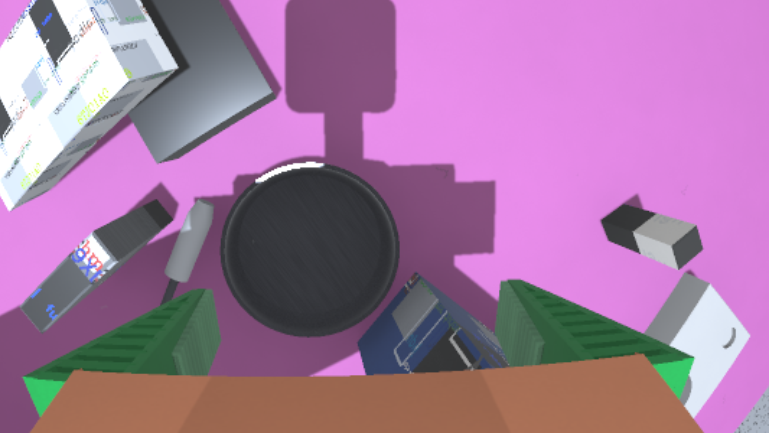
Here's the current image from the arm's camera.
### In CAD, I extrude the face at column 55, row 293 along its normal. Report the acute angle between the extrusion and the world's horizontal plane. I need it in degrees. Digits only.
90

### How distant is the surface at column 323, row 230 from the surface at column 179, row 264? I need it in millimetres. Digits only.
62

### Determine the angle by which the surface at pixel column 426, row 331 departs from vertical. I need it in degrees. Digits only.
0

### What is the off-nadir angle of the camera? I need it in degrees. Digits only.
14

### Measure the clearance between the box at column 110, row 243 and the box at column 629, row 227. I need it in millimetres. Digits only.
198

